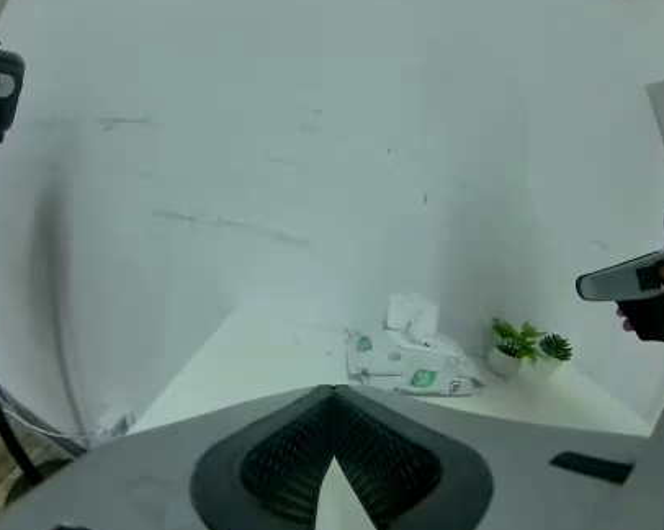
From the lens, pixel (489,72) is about 0.334 metres away.
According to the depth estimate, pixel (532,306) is 0.416 metres from the camera.
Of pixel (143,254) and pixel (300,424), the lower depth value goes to pixel (300,424).
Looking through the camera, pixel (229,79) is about 0.326 metres away.
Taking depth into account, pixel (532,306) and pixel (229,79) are 0.689 metres apart.
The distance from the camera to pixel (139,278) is 0.376 metres.
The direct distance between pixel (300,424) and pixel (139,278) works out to 0.447 metres.
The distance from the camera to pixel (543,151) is 0.363 metres.
